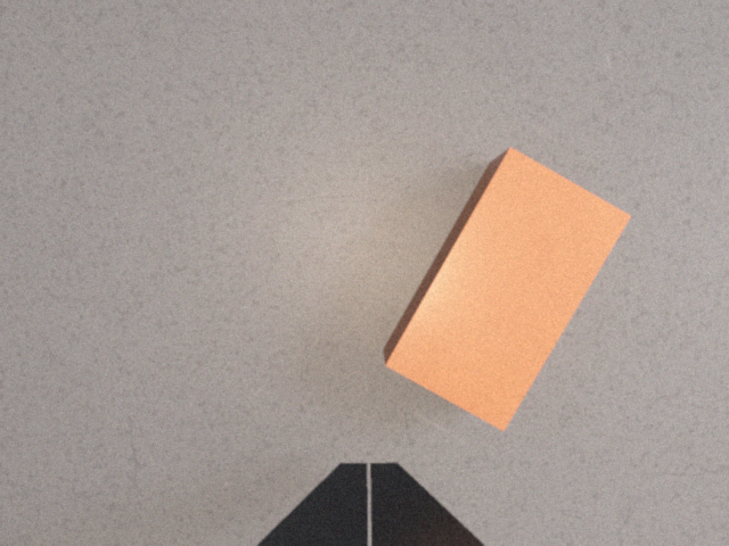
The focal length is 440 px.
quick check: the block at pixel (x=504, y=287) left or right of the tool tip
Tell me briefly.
Horizontally, the block at pixel (x=504, y=287) is offset from the gripper to the right.

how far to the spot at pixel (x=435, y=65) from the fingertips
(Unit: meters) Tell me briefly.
The spot at pixel (x=435, y=65) is located 0.094 meters from the end effector's fingertips.

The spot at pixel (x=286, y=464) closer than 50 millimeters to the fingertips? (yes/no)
yes

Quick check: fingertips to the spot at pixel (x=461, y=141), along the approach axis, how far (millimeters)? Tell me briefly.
The approach depth from the fingertips to the spot at pixel (x=461, y=141) is about 10 millimeters.

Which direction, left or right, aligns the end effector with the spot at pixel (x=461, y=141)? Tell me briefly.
For alignment with the spot at pixel (x=461, y=141), the direction of travel is right.

